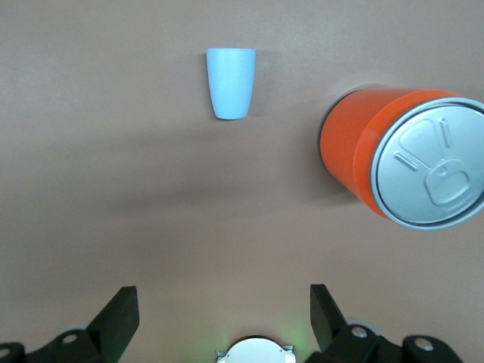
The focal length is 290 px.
Input: What would the camera-frame (x forward, y right, z up) coordinates of the cup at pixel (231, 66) be, in centimetres, if you shifted the origin to the gripper's fingertips?
Output: 27.1, -0.8, 23.3
Input: I'm trying to figure out where the grey pull-tab lid is compared to the tips of the gripper fingers. Can you give me x, y, z in centimetres? The axes follow the camera: x forward, y right, z up.
Output: 18.1, 22.9, 7.9
